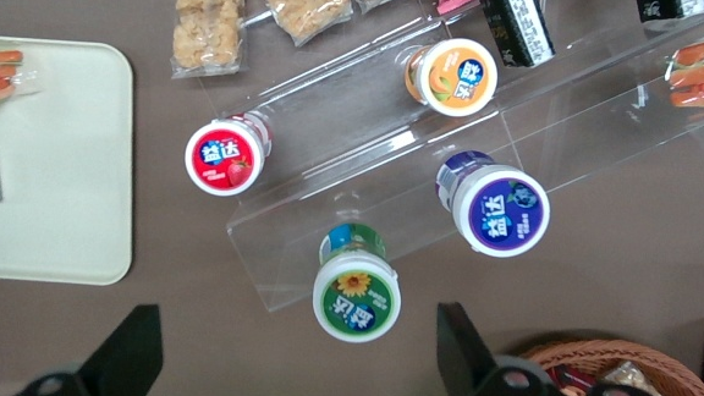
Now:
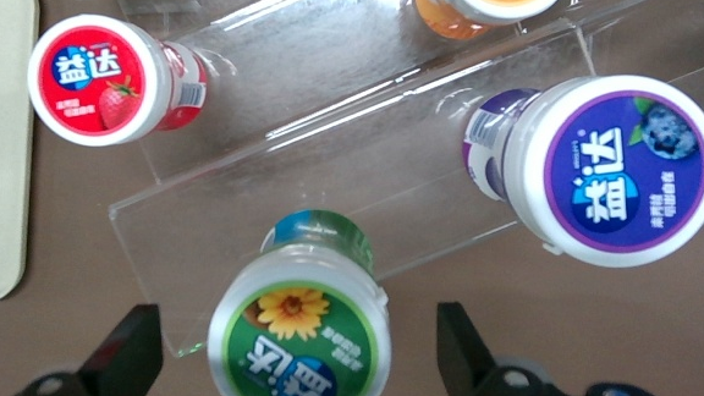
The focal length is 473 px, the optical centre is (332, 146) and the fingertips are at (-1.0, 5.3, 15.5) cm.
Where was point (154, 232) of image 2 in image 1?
[255, 239]
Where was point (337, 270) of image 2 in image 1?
[373, 263]
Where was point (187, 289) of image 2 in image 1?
[276, 271]
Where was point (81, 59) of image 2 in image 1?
[216, 147]
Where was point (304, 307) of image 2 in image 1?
[359, 281]
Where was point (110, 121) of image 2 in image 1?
[234, 181]
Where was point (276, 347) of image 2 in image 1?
[346, 300]
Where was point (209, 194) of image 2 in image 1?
[287, 215]
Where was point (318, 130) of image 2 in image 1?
[351, 176]
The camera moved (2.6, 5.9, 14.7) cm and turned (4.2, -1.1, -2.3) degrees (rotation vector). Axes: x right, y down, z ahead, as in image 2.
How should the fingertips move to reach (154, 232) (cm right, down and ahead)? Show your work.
Match in image 1: (255, 239)
Lens distortion: small
Without the rotation = (255, 239) rotated by (-4.2, 1.1, 2.3) degrees = (259, 272)
Parallax in x = 259 - 154 = 105 px
Pixels from centre = 259 - 332 = -73 px
Depth = (focal length * move right - pixels from centre * move ahead) / parallax = (473 * 2.6 - (-73) * 14.7) / 105 = (1229.8 - (-1073.1)) / 105 = 2302.9 / 105 = 21.9 cm
Right of the camera = (x - centre x) * depth / focal length = (154 - 332) * 21.9 / 473 = -8.2 cm
Down from the camera = (y - centre y) * depth / focal length = (232 - 146) * 21.9 / 473 = 4.0 cm
From the fingertips = (right, down, depth) - fingertips = (-8.2, 4.0, 21.9) - (-1.0, 5.3, 15.5) = (-7.2, -1.3, 6.4) cm
Would the fingertips close on that exact spot? no
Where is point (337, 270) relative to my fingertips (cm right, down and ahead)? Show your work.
Match in image 1: (373, 263)
Lens distortion: small
Without the rotation = (373, 263) rotated by (-4.2, 1.1, 2.3) degrees = (378, 303)
Parallax in x = 378 - 337 = 41 px
Pixels from centre = 378 - 332 = 46 px
Depth = (focal length * move right - pixels from centre * move ahead) / parallax = (473 * 2.6 - 46 * 14.7) / 41 = (1229.8 - 676.2) / 41 = 553.6 / 41 = 13.5 cm
Right of the camera = (x - centre x) * depth / focal length = (337 - 332) * 13.5 / 473 = 0.1 cm
Down from the camera = (y - centre y) * depth / focal length = (270 - 146) * 13.5 / 473 = 3.5 cm
From the fingertips = (right, down, depth) - fingertips = (0.1, 3.5, 13.5) - (-1.0, 5.3, 15.5) = (1.1, -1.8, -2.0) cm
Would the fingertips close on that exact spot? no
